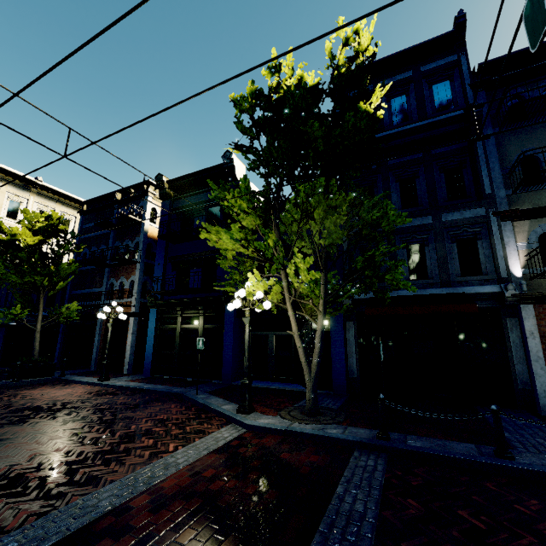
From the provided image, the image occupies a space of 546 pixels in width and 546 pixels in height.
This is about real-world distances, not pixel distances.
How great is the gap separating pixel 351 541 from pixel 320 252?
6667mm

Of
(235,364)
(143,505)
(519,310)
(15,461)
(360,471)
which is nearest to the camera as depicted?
(143,505)

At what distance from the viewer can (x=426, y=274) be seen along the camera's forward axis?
1002 centimetres

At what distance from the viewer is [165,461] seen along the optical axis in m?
4.90

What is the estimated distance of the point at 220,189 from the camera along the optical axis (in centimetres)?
896

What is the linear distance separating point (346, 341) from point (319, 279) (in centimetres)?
294

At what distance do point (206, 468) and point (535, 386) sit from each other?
929 cm

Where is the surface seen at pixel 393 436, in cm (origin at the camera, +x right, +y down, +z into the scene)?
(259, 351, 586)

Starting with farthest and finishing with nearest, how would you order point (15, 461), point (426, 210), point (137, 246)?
1. point (137, 246)
2. point (426, 210)
3. point (15, 461)

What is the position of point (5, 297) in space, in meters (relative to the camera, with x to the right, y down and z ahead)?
(-18.52, 1.68, 18.91)

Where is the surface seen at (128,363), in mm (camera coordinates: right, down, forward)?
(-8148, 5072, 15383)

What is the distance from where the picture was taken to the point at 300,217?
766cm

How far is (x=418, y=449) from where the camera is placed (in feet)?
17.0

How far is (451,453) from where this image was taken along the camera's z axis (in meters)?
4.99

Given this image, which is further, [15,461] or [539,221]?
[539,221]

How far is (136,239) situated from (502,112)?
61.7ft

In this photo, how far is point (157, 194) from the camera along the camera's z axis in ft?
60.9

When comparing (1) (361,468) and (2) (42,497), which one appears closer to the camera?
(2) (42,497)

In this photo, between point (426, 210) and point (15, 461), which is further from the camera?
point (426, 210)

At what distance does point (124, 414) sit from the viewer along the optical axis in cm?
788

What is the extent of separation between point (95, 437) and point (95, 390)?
6269mm

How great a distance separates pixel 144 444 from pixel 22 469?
191cm

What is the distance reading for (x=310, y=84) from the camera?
8.80m
